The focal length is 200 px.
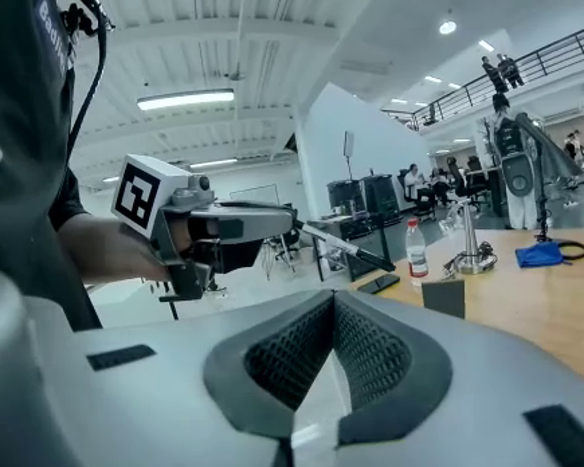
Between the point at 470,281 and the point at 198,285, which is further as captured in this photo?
the point at 470,281

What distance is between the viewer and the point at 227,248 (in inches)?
9.48

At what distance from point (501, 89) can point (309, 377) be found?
678.2 centimetres

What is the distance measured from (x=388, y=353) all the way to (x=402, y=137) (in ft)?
16.047

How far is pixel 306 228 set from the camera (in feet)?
0.754

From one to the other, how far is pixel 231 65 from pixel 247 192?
307.0 cm

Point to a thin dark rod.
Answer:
(348,247)

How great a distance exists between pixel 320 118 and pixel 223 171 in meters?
2.697

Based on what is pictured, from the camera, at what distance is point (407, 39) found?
2399 millimetres

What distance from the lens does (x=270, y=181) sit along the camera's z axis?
192.90 inches

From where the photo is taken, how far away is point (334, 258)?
8.982 ft

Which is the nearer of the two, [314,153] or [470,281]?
[470,281]

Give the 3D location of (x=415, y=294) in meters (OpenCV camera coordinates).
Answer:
(0.380, 0.210, 0.568)

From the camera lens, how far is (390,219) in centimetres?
358.4

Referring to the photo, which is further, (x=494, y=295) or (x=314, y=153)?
(x=314, y=153)

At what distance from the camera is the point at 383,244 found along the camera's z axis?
6.294 feet

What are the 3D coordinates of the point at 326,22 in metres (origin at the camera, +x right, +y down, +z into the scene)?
(0.230, -2.136, 1.383)

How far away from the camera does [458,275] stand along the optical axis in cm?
55.4
